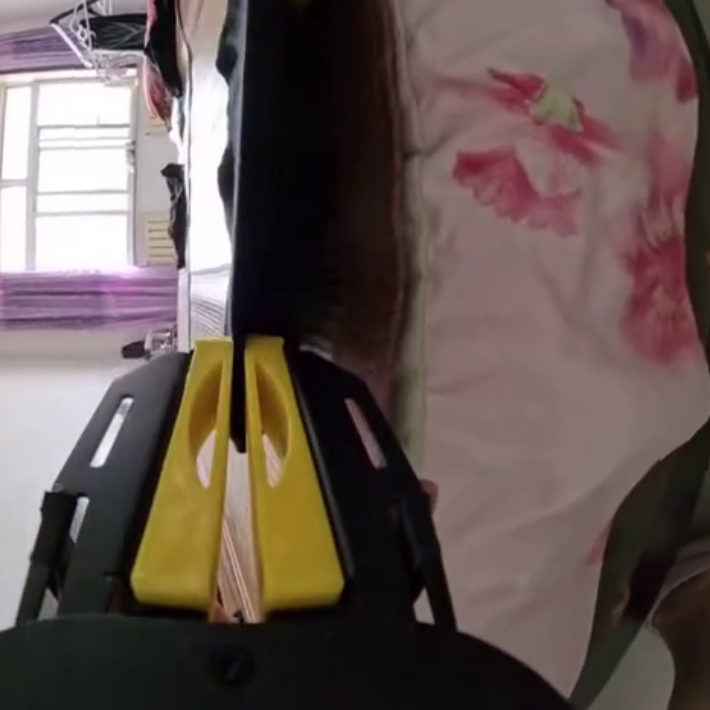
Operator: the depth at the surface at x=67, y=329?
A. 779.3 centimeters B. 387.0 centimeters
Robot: B.
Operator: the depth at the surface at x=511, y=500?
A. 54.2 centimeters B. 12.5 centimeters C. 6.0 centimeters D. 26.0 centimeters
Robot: D.
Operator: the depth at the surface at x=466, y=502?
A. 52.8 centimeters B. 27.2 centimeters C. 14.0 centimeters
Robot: B.
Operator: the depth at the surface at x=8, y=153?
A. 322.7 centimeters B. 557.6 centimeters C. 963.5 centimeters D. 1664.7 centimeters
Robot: A.
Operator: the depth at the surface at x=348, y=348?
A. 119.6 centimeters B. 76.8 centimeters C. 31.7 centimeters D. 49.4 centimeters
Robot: C.
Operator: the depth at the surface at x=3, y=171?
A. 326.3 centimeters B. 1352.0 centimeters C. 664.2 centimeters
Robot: A.
